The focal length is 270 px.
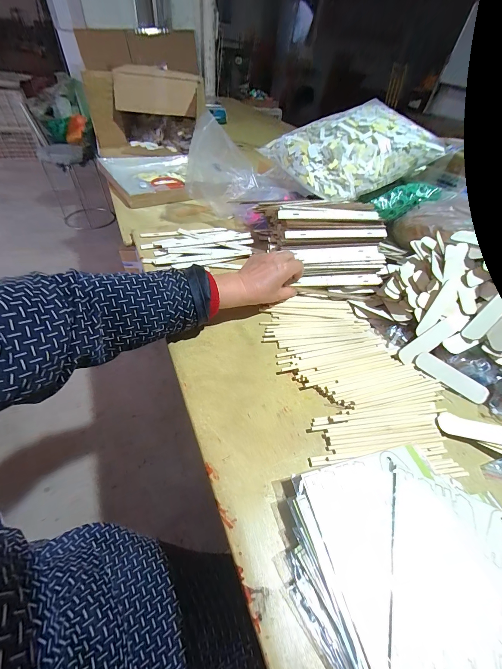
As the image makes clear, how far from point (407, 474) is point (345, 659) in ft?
0.51

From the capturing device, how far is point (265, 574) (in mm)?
236

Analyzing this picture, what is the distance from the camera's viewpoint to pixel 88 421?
1.01 m

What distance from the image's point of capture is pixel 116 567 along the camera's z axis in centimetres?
35.1

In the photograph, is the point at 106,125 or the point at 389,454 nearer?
the point at 389,454

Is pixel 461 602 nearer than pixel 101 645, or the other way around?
pixel 461 602

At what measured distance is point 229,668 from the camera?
0.34 metres

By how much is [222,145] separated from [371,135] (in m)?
0.33

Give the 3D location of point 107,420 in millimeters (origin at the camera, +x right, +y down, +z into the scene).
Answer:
(-551, 330, 1018)

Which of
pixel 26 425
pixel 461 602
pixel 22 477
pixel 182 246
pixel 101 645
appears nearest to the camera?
pixel 461 602

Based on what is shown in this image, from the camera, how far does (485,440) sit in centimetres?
33.2

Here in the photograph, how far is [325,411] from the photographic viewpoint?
351 millimetres

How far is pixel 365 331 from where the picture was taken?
0.45 m

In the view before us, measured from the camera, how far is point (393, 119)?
0.60 meters

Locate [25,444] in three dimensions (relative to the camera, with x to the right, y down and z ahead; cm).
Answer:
(-78.8, 38.4, 92.5)

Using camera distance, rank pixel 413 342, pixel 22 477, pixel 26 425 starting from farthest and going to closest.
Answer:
pixel 26 425 > pixel 22 477 > pixel 413 342

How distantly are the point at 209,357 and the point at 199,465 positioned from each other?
2.350 feet

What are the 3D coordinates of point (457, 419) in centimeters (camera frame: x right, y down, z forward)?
(27.6, 11.3, 35.5)

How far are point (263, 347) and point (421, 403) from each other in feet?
0.77

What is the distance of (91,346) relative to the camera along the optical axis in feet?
0.97

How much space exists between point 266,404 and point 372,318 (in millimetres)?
254

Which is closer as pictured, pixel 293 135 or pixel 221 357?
pixel 221 357

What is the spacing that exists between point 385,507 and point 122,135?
1292 millimetres
